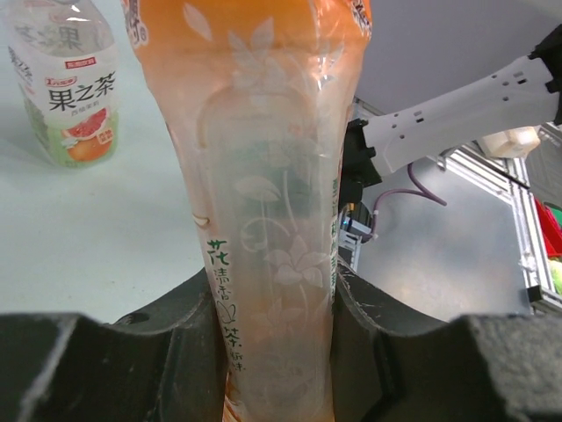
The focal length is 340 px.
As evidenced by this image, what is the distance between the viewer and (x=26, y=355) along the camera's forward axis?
0.032m

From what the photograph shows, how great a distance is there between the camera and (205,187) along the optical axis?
80 millimetres

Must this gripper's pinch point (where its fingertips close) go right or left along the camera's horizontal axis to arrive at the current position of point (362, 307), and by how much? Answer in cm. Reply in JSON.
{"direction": "right", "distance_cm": 2.1}

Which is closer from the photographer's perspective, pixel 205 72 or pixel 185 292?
pixel 205 72

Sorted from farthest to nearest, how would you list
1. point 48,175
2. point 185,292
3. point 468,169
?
point 468,169, point 48,175, point 185,292

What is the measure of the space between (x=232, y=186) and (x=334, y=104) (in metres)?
0.029

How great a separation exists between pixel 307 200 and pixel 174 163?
1.435ft

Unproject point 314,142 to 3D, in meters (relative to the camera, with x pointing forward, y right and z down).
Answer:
(0.076, 0.007, -0.016)

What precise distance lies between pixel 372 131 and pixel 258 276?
1.205 ft

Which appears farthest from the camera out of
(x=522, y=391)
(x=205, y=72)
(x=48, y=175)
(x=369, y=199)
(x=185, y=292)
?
(x=369, y=199)

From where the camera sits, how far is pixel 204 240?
0.289 ft

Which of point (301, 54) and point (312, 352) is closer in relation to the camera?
point (301, 54)

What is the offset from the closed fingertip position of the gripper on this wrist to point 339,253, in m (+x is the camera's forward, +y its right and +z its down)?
(0.369, 0.085, 0.042)

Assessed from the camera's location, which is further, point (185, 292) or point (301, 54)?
point (185, 292)

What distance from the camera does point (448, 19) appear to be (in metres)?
0.581

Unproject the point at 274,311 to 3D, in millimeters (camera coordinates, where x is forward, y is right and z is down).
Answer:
(94, -3, 27)

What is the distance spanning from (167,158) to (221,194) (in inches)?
17.16

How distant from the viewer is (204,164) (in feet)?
0.254

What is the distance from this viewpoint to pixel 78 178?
42.0 cm

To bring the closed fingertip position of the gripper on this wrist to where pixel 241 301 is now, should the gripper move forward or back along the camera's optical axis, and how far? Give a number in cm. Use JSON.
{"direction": "back", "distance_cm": 5.7}

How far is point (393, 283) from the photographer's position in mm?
535

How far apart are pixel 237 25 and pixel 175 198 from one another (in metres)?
0.418

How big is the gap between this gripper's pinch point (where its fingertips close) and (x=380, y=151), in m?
0.299

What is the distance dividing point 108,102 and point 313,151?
1.194 feet

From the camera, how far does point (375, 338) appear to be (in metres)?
0.060

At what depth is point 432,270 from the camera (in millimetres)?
581

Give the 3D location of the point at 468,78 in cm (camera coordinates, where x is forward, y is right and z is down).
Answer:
(65.0, 35.3, -25.8)
